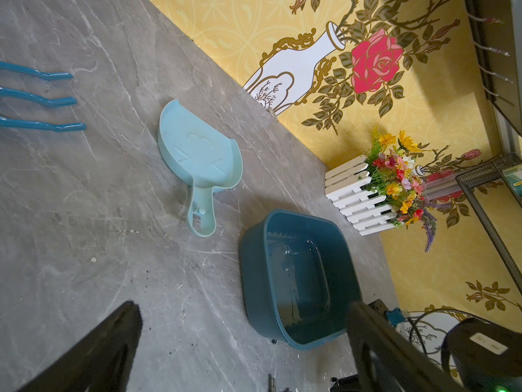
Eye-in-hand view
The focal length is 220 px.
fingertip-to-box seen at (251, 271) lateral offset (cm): 1.5 right
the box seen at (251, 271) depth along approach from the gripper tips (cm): 15.4
